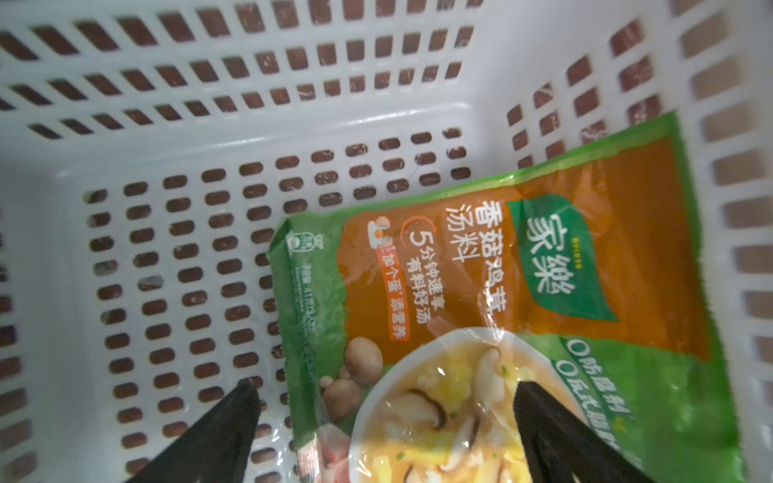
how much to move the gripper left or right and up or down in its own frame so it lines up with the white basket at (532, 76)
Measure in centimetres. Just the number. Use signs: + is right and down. 6, -9
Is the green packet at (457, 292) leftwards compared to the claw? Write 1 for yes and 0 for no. 0
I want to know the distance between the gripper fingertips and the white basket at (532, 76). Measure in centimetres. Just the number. 12
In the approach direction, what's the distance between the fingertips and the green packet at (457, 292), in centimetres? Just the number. 2
